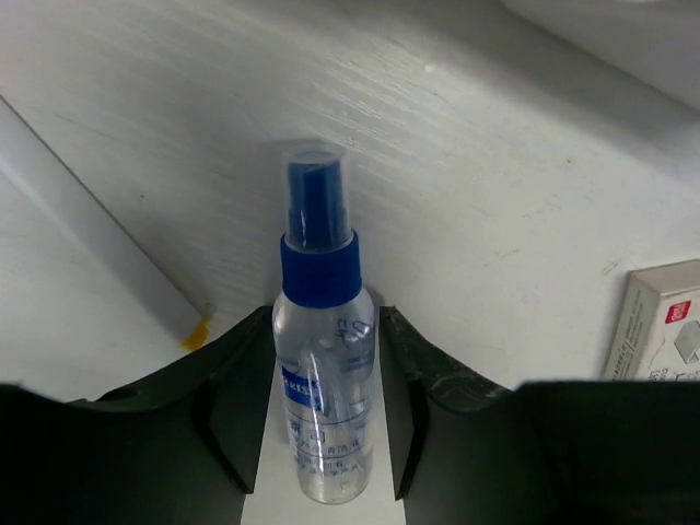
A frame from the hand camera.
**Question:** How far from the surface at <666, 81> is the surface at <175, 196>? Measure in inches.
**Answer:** My estimate is 5.5 inches.

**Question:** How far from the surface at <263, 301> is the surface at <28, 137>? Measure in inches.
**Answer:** My estimate is 3.1 inches.

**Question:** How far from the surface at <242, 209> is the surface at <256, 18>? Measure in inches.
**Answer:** My estimate is 2.0 inches.

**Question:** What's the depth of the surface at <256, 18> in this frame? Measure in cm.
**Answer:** Roughly 10.3 centimeters.

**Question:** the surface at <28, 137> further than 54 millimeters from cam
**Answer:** yep

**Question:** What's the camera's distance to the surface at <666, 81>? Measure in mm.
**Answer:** Estimated at 115 millimeters.

